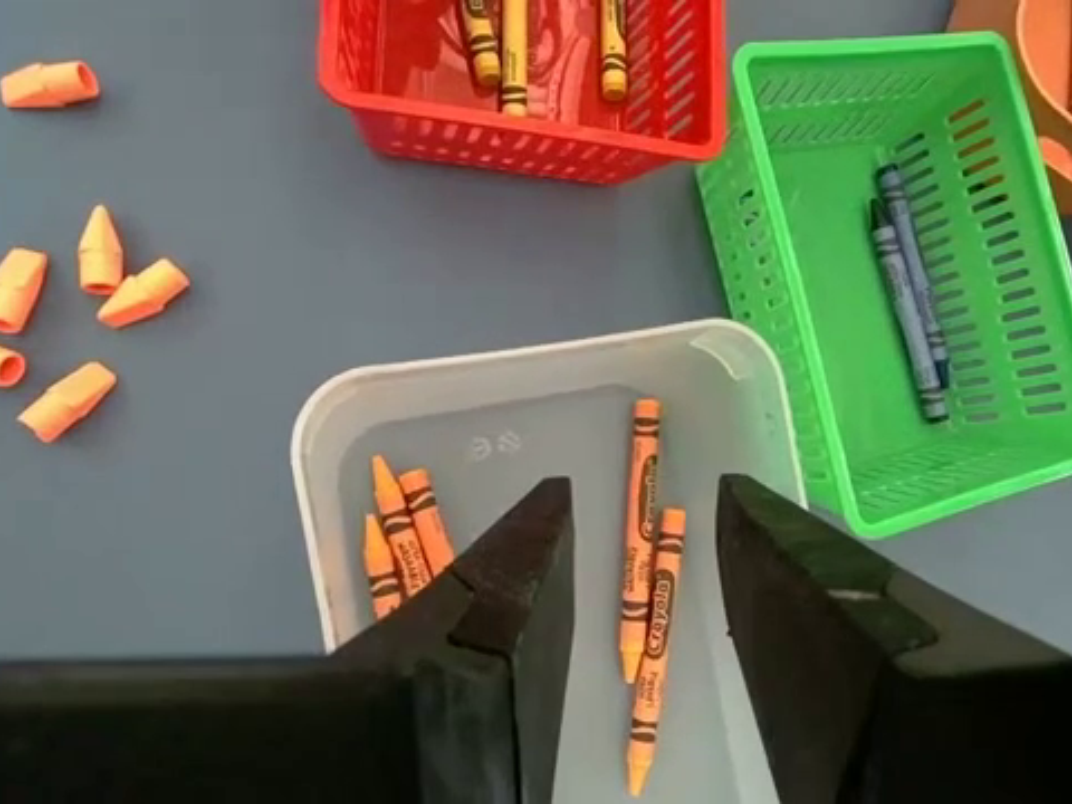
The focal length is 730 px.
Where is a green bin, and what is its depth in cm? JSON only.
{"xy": [854, 103], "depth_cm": 25.7}
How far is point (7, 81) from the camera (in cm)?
20.6
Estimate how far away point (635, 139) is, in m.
0.203
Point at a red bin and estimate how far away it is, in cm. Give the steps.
Pixel: (590, 141)
Edges: (327, 92), (724, 92)
Size in pixels = 724 - 327 = 397 px
Actual size ≈ 11.2 cm
Distance = focal length · actual size / size in pixels = 730 · 11.2 / 397 = 20.6 cm
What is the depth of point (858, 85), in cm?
24.8
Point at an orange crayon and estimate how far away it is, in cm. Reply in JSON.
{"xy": [396, 525], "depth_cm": 21.8}
